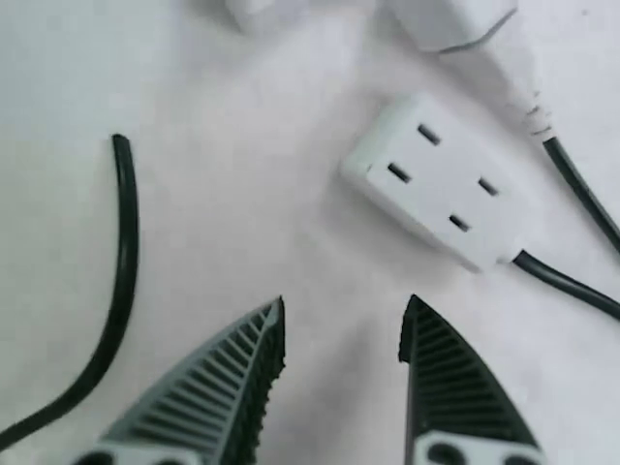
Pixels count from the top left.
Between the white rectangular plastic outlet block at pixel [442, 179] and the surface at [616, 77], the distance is 6.9 centimetres.
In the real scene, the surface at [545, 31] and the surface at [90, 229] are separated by 14.3 centimetres, point to point.
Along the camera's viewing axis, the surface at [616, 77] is 12.9 centimetres out.
